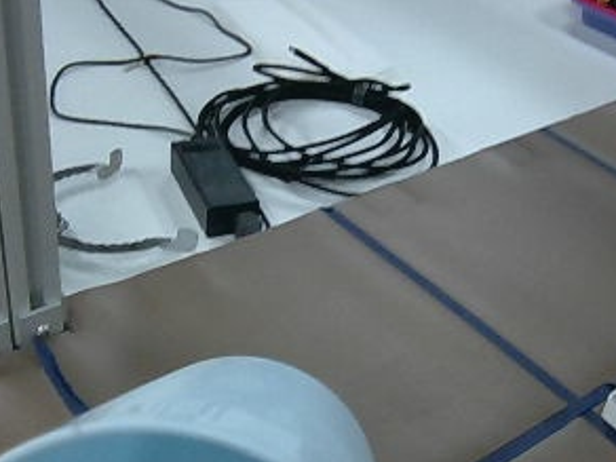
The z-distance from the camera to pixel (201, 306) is 64.5 cm.
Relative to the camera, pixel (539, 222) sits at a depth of 81.4 cm.
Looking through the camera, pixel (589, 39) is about 133.5 cm away.
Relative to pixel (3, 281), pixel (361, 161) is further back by 43.6 cm.
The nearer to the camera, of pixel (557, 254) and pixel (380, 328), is pixel (380, 328).
